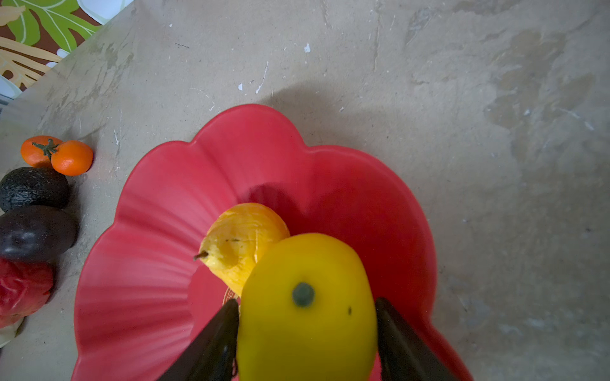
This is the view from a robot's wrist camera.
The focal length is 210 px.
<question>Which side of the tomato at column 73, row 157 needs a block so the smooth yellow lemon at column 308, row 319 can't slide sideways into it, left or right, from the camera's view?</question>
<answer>right</answer>
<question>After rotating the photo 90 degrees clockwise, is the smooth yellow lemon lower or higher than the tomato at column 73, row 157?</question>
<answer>lower</answer>
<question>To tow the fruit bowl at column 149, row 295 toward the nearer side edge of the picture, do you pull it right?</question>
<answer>no</answer>
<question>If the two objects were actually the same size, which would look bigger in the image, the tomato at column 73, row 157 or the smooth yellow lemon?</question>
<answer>the smooth yellow lemon</answer>
